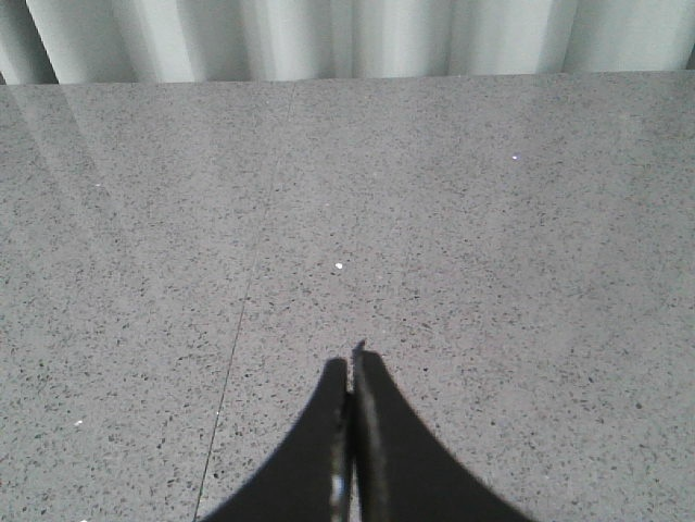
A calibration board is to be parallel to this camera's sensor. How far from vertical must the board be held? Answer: 44 degrees
